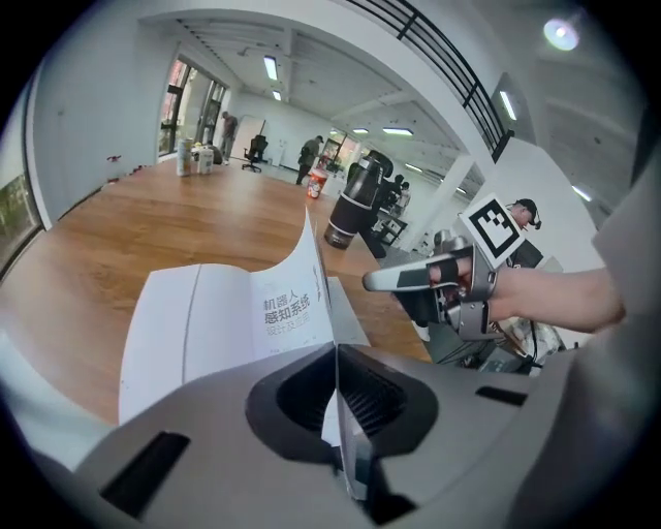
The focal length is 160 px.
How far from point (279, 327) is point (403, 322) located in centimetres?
27.6

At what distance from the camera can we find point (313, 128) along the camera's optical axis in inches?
195.12

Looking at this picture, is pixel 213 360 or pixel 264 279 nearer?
pixel 213 360

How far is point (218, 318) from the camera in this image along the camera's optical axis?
0.542 ft

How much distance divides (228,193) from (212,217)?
0.18m

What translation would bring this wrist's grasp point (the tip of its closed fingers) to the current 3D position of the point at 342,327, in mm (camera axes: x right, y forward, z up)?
(6, 140, -47)

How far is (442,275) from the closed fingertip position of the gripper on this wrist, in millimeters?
125

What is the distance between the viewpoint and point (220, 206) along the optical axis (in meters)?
0.38

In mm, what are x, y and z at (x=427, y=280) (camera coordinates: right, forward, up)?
(99, 153, -14)

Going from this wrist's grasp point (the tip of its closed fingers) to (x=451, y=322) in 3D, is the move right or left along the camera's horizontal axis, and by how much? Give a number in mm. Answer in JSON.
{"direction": "right", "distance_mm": 132}

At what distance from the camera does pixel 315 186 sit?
699 mm

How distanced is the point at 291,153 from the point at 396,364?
7438mm

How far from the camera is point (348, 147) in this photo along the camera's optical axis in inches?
212.31

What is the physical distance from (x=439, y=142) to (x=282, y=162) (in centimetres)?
574.1

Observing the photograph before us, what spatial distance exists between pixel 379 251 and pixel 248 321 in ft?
4.40

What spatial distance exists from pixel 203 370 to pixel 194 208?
408 millimetres

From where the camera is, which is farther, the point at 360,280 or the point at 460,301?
the point at 360,280

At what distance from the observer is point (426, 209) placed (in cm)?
279.2

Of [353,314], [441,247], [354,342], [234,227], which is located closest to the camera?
[441,247]

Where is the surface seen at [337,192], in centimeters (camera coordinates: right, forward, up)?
(7.9, 391.1, 197.7)

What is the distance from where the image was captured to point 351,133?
5.07 metres

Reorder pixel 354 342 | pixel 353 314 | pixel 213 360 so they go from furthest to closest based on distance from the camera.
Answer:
pixel 353 314
pixel 354 342
pixel 213 360

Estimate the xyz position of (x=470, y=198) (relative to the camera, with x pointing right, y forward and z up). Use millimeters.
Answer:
(4522, 3969, 2271)

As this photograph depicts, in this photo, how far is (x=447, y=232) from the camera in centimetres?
18.6

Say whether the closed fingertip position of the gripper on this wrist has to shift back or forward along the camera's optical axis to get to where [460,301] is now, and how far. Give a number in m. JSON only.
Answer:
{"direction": "forward", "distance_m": 0.042}

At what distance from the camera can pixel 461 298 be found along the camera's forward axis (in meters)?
0.15

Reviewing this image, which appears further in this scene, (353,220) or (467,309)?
(353,220)
